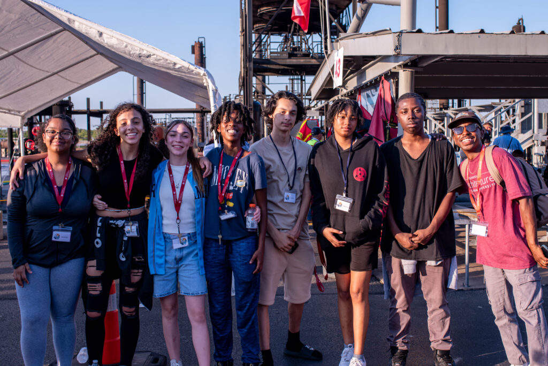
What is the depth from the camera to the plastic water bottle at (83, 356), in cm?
348.8
